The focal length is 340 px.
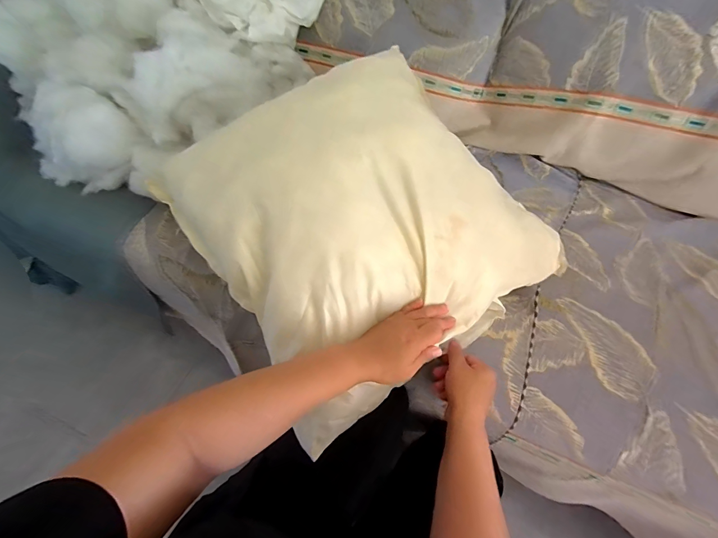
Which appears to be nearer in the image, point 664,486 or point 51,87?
point 664,486

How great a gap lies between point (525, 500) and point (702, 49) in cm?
107.2

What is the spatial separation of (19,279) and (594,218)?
1545 millimetres

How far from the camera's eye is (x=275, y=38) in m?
0.710

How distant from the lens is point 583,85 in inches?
26.93

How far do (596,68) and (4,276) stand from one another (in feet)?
5.176

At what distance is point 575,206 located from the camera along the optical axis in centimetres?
74.1

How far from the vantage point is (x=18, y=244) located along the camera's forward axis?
37.19 inches

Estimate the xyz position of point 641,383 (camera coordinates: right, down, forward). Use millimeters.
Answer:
(431, 174, 520)

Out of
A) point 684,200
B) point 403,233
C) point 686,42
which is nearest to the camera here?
point 403,233

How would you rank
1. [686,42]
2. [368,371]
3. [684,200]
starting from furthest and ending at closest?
[684,200]
[686,42]
[368,371]

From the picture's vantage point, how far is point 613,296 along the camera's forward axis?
0.611 meters

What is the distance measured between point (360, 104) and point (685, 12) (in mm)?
646

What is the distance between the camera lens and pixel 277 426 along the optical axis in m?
0.378

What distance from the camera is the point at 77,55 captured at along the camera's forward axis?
0.660 meters

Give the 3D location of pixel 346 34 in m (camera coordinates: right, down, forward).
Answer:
(-0.028, -0.547, 0.795)

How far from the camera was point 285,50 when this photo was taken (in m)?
0.743

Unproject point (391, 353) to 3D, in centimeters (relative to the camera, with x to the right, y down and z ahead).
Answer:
(4.0, 10.4, 41.8)

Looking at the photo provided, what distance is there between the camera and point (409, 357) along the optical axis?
419mm

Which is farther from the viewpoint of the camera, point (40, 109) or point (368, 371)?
point (40, 109)

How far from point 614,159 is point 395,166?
0.562 metres

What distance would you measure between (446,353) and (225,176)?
16.00 inches

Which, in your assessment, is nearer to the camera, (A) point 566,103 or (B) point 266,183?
(B) point 266,183
